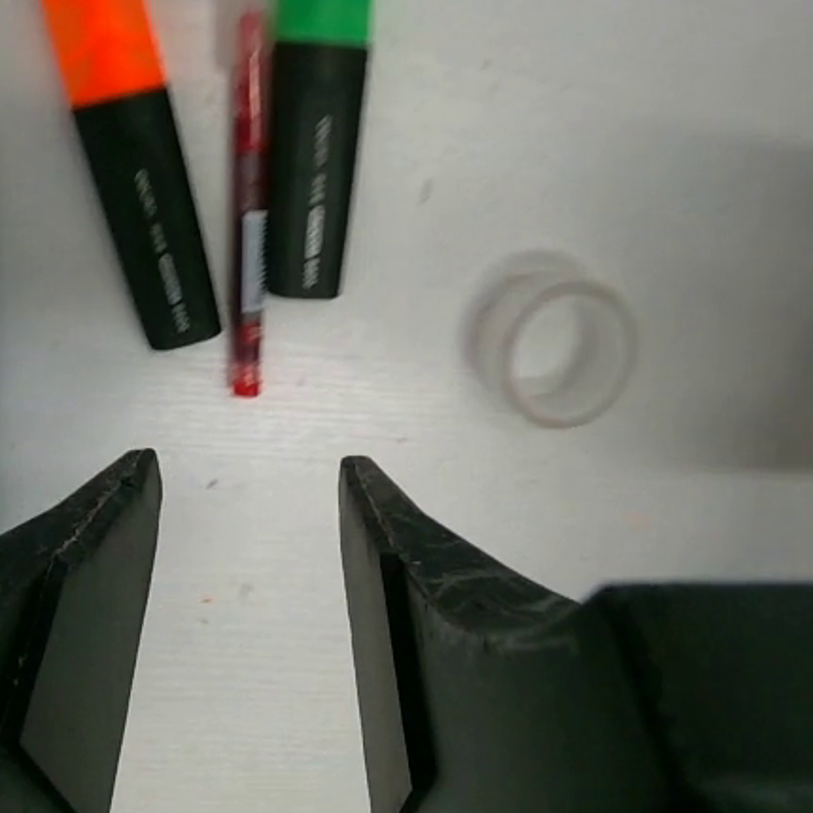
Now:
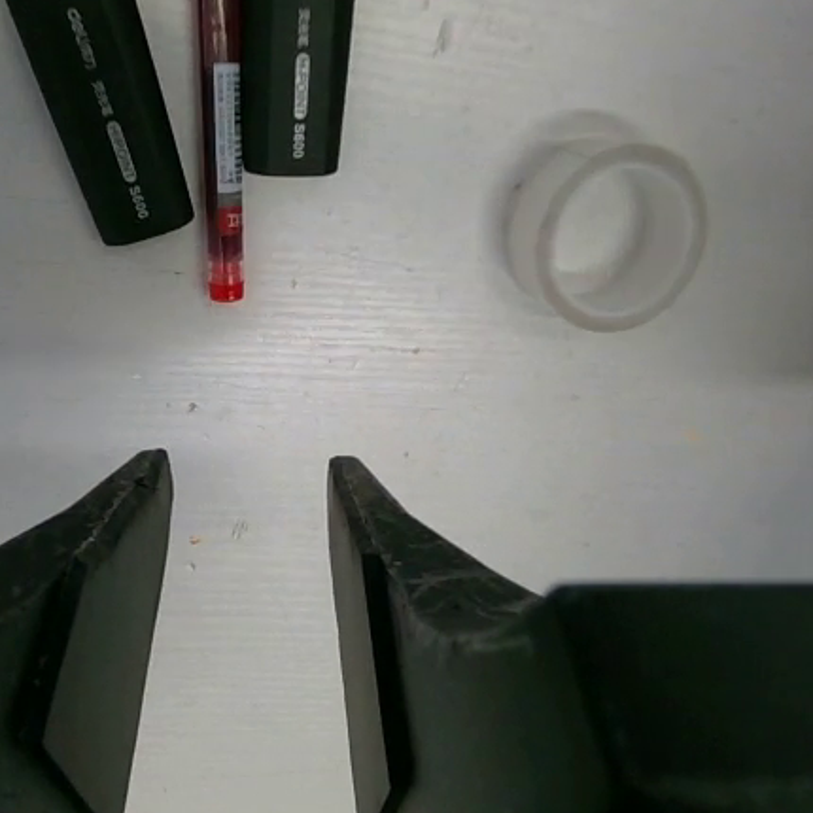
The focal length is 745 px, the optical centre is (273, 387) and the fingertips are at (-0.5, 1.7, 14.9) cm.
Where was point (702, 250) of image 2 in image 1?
[634, 364]
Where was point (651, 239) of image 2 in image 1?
[593, 354]
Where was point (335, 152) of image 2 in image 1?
[338, 281]
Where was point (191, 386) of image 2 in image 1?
[213, 466]
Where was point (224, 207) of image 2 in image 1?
[247, 322]
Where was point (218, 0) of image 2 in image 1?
[251, 165]
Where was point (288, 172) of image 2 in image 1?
[301, 296]
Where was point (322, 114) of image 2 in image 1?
[330, 251]
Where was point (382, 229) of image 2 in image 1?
[375, 342]
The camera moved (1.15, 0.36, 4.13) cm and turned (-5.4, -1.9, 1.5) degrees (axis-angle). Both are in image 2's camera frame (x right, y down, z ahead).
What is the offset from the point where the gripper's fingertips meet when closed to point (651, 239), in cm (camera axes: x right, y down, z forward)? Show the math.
Same point in image 1: (593, 354)
Lens distortion: small
Corrected for the turn = (593, 354) rotated by (5.4, 1.9, -1.5) degrees = (624, 273)
Parallax in y = 273 - 239 = 34 px
Pixels from centre = 273 - 387 = -114 px
Depth = (focal length * move down - pixels from centre * move ahead) / parallax = (745 * 0.36 - (-114) * 4.13) / 34 = (268.2 - (-470.82)) / 34 = 739.02 / 34 = 21.7 cm
Right of the camera = (x - centre x) * depth / focal length = (651 - 273) * 21.7 / 745 = 11.0 cm
Down from the camera = (y - centre y) * depth / focal length = (239 - 387) * 21.7 / 745 = -4.3 cm
Offset = (right, down, depth) - fingertips = (11.0, -4.3, 21.7) - (-0.5, 1.7, 14.9) = (11.5, -6.0, 6.8) cm
Would closing now pinch that exact spot? no
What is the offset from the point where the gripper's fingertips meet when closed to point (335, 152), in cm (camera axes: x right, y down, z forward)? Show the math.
Same point in image 1: (338, 281)
Lens distortion: small
Corrected for the turn = (338, 281) rotated by (5.4, 1.9, -1.5) degrees = (361, 206)
Parallax in y = 206 - 152 = 54 px
Pixels from centre = 206 - 387 = -181 px
Depth = (focal length * move down - pixels from centre * move ahead) / parallax = (745 * 0.36 - (-181) * 4.13) / 54 = (268.2 - (-747.53)) / 54 = 1015.73 / 54 = 18.8 cm
Right of the camera = (x - centre x) * depth / focal length = (335 - 273) * 18.8 / 745 = 1.6 cm
Down from the camera = (y - centre y) * depth / focal length = (152 - 387) * 18.8 / 745 = -5.9 cm
Offset = (right, down, depth) - fingertips = (1.6, -5.9, 18.8) - (-0.5, 1.7, 14.9) = (2.1, -7.6, 3.9) cm
Would closing now pinch that exact spot? no
